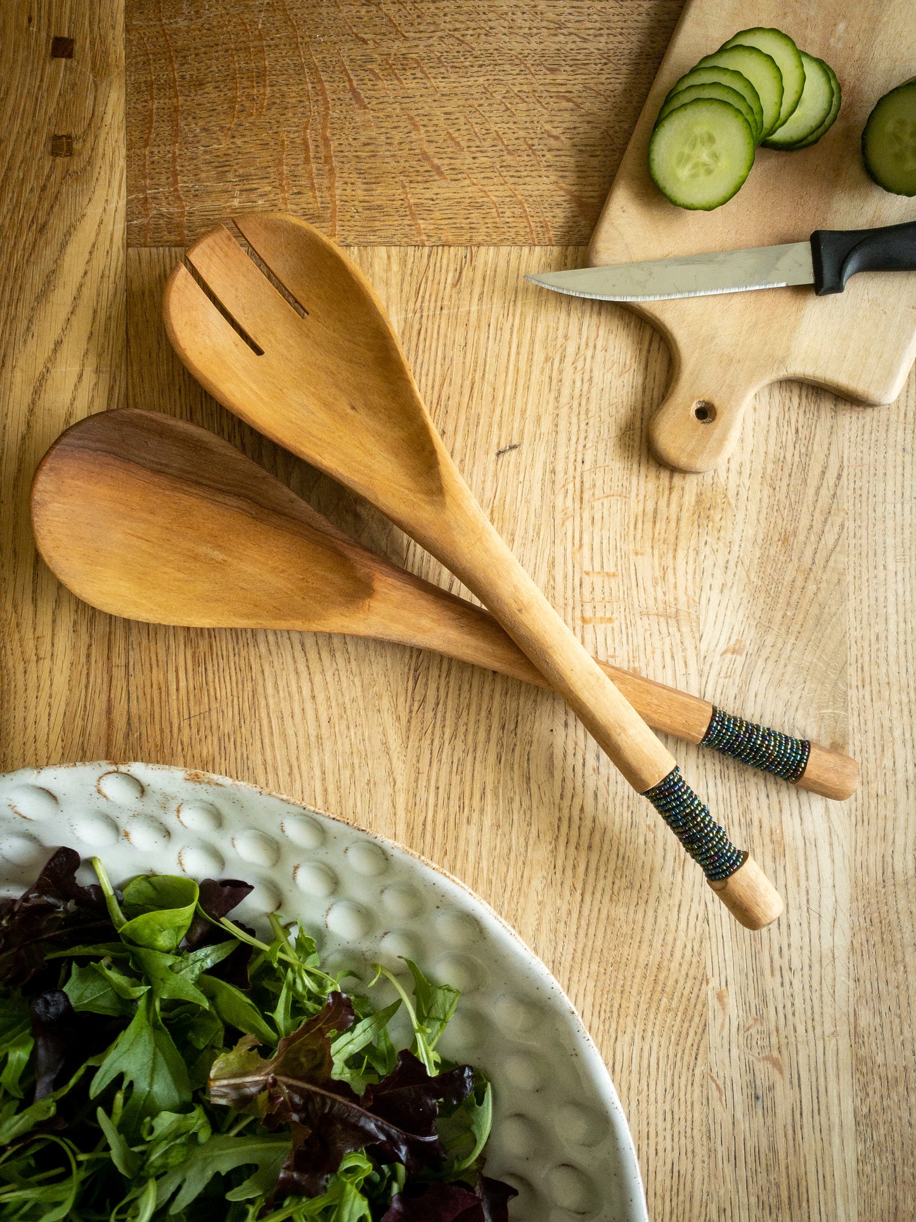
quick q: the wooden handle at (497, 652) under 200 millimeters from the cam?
nope
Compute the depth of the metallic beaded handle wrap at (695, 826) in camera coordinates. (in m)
Estimated at 0.372 meters.
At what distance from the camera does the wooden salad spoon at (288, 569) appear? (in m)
About 0.389 meters.
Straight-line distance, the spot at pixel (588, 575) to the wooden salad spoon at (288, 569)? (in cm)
I get 10.7 centimeters.
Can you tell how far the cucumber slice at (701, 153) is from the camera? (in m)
It's about 0.386 meters away.
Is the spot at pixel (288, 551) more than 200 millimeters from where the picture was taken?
yep
